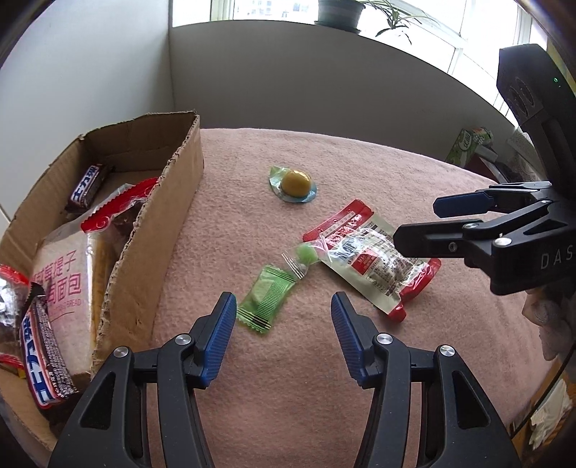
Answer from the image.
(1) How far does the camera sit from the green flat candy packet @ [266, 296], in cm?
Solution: Close to 13 cm.
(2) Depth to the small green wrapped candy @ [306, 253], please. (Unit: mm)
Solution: The small green wrapped candy @ [306, 253] sits about 149 mm away.
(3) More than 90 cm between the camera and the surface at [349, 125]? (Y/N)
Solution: N
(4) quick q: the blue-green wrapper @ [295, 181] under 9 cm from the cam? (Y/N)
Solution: N
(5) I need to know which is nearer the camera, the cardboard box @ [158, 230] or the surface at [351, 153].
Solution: Closer: the cardboard box @ [158, 230]
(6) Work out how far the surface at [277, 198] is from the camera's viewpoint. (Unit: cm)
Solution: The surface at [277, 198] sits about 20 cm away.
